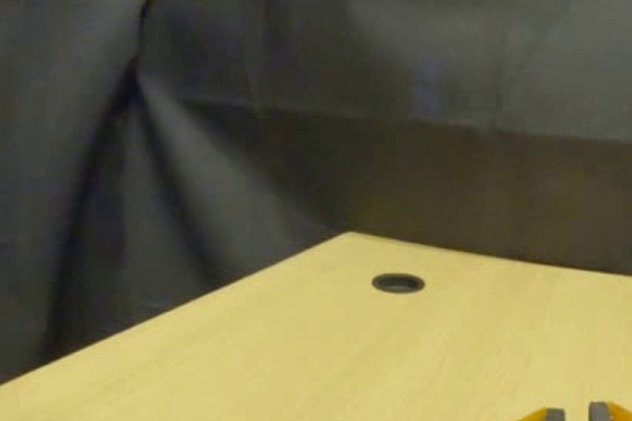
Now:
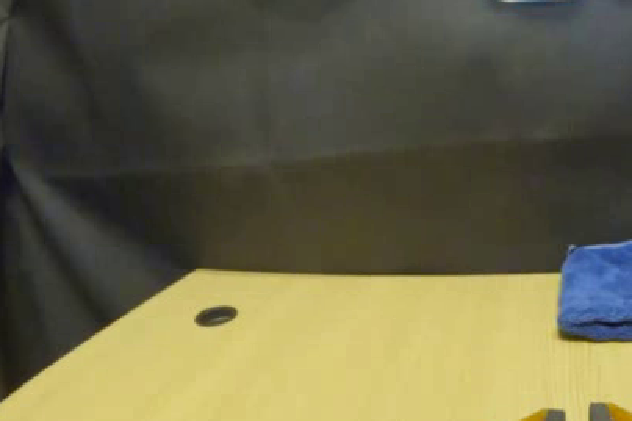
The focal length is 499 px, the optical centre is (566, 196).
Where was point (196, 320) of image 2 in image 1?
[373, 284]
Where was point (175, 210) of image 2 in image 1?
[348, 162]
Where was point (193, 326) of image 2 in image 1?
[370, 290]
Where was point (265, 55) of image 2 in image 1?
[508, 20]
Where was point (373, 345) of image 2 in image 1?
[605, 332]
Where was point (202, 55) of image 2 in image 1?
[432, 4]
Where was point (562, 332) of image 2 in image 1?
out of view
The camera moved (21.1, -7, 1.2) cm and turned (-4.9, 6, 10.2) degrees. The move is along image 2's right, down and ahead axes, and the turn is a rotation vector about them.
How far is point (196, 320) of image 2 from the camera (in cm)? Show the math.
Match in image 1: (373, 284)
Lens distortion: too large to triangulate
Depth: about 47.8 cm
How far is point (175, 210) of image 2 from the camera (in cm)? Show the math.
Match in image 1: (348, 162)
Lens distortion: too large to triangulate
Depth: about 57.6 cm
